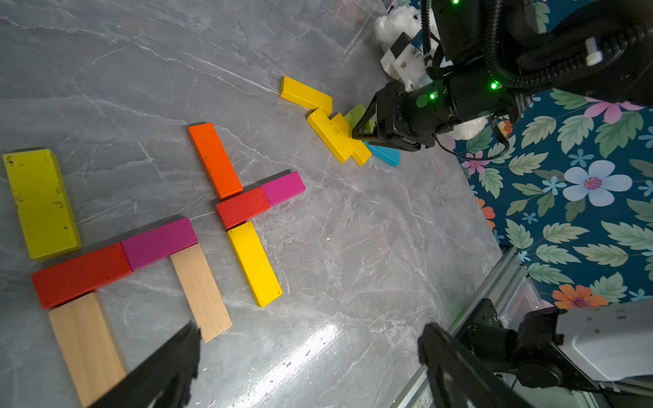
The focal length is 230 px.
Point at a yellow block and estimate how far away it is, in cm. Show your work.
Position in the image: (243, 238)
Edges: (238, 226), (271, 301)
Size in pixels = sqrt((271 - 238)**2 + (301 - 226)**2) = 82 px
Real size ~ 9.1 cm
Distance = focal length * real size / size in pixels = 230 * 9.1 / 82 = 25.5 cm
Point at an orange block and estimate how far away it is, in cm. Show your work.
Position in the image: (205, 139)
Edges: (198, 124), (231, 196)
Size in pixels = sqrt((231 - 198)**2 + (196 - 124)**2) = 79 px
Real size ~ 9.2 cm
Distance = focal length * real size / size in pixels = 230 * 9.2 / 79 = 26.8 cm
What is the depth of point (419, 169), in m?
0.497
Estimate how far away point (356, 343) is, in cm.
31.6
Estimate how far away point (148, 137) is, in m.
0.262
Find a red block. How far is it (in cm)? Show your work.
Position in the image: (73, 278)
Edges: (75, 258), (88, 292)
Size in pixels = sqrt((88 - 75)**2 + (292 - 258)**2) = 36 px
Real size ~ 3.0 cm
Distance = focal length * real size / size in pixels = 230 * 3.0 / 36 = 19.2 cm
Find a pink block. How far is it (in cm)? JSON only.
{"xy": [153, 245], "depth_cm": 22.6}
